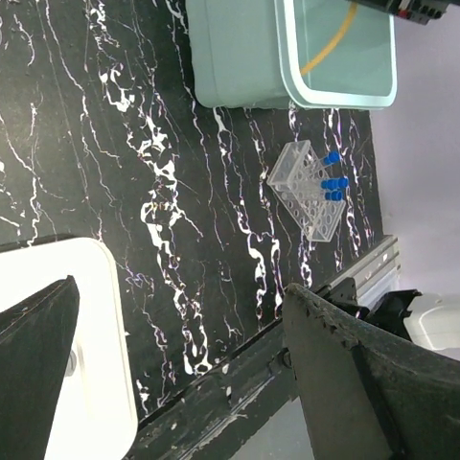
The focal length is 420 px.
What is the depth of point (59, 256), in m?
0.357
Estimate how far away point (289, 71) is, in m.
0.339
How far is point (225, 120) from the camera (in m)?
0.499
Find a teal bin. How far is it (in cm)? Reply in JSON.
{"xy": [257, 37], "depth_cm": 36.7}
